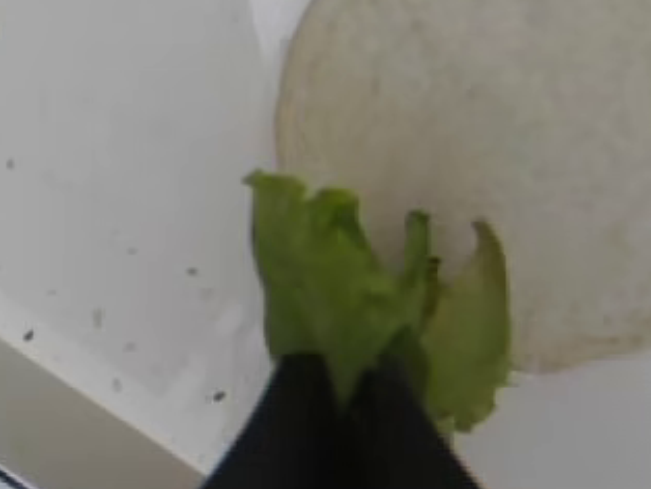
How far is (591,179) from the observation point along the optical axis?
186mm

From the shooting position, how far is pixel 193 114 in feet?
0.688

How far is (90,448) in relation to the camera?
233 mm

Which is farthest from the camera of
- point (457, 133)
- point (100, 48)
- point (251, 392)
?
point (251, 392)

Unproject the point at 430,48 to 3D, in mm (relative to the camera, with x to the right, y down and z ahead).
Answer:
(19, -36, 183)

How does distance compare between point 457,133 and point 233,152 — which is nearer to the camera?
point 457,133

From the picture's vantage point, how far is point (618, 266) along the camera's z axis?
190 mm

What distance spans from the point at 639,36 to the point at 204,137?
8.9cm

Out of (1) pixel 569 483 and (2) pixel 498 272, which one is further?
(1) pixel 569 483

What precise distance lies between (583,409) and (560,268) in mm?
40

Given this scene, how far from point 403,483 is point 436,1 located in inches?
4.40

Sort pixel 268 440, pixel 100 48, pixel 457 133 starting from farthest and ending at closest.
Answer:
pixel 100 48 → pixel 457 133 → pixel 268 440

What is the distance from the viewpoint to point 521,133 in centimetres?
18.5

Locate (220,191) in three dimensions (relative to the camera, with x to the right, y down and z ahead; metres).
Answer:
(-0.022, -0.011, 0.215)

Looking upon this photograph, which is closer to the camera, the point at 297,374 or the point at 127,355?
the point at 297,374

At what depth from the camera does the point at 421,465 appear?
93 mm

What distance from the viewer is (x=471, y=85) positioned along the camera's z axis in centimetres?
18.4

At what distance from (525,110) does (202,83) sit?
0.067m

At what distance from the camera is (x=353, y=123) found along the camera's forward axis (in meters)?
0.190

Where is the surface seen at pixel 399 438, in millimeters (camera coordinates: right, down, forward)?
(7, 18, 97)

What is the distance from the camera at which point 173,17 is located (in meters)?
0.203

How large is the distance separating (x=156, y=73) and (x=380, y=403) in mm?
122
